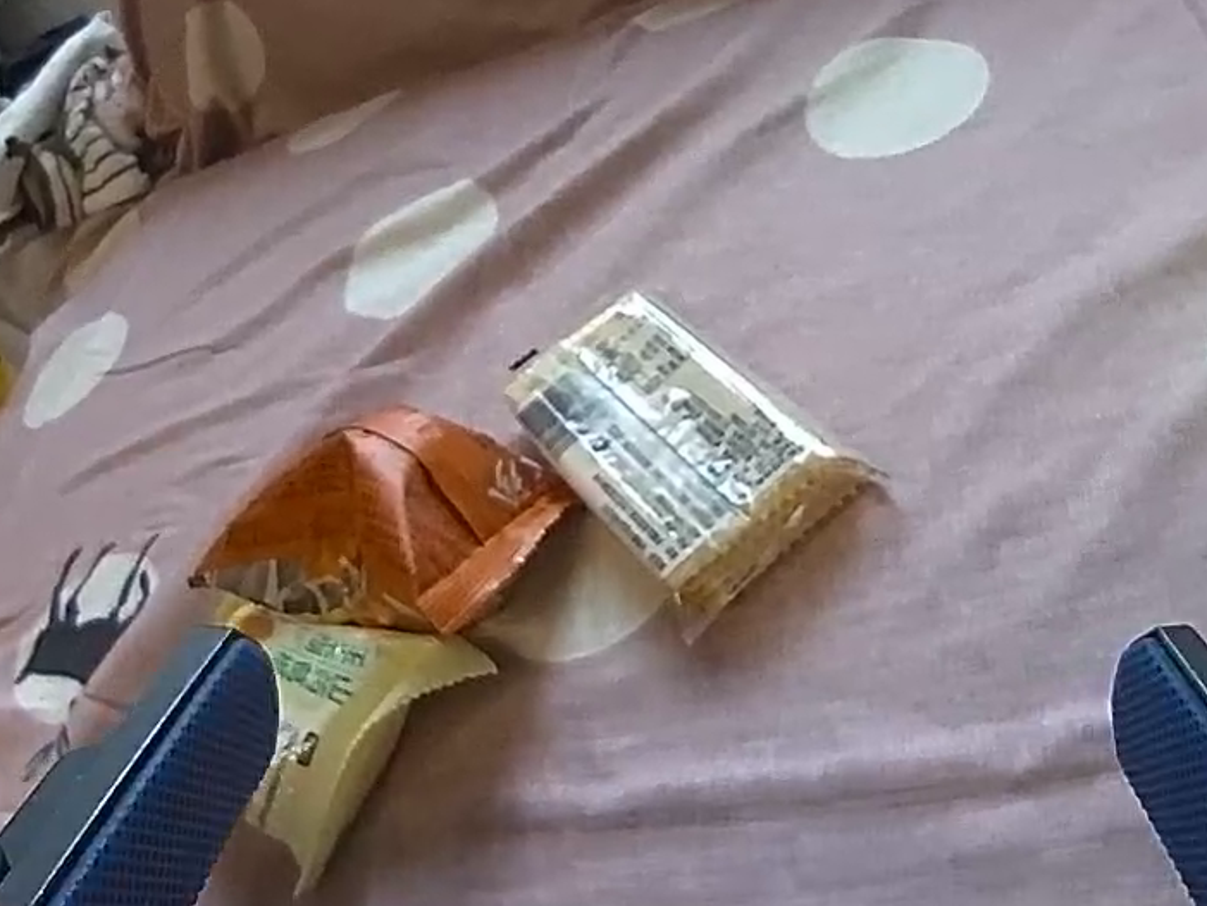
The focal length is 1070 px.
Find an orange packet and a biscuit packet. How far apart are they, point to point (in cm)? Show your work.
Orange packet: at (407, 521), depth ≈ 23.6 cm
Biscuit packet: at (655, 428), depth ≈ 27.7 cm
Gap across the image ≈ 5.9 cm
Depth gap = 27.7 − 23.6 = 4.1 cm
Total distance = √(gap across the image² + depth gap²) = √(5.9² + 4.1²) = 7.2 cm
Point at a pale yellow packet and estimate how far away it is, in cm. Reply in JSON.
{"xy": [348, 682], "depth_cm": 23.6}
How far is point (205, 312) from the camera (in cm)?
43.8
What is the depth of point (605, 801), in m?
0.222
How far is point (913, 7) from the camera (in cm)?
40.7
